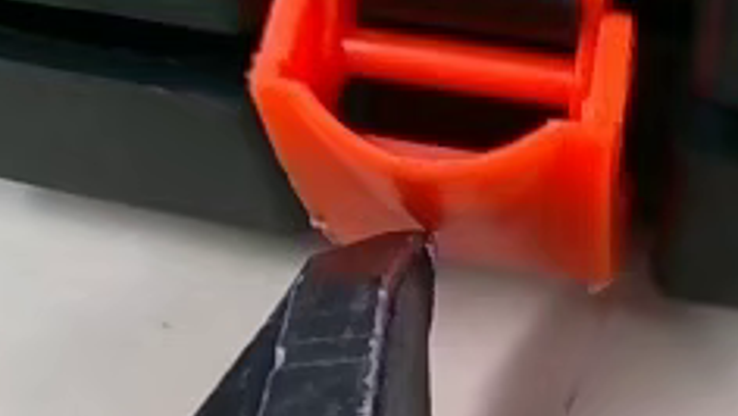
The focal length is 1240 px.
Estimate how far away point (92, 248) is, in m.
0.128
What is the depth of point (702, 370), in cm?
12.4
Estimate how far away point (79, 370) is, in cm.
11.9
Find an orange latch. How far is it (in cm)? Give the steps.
Pixel: (464, 136)
Opposite edges: (255, 68), (624, 112)
Span in pixels = √((624 - 255)² + (112 - 68)²) = 372 px
Real span ≈ 2.7 cm
Depth = focal length · real span / span in pixels = 1240 · 2.7 / 372 = 9.0 cm
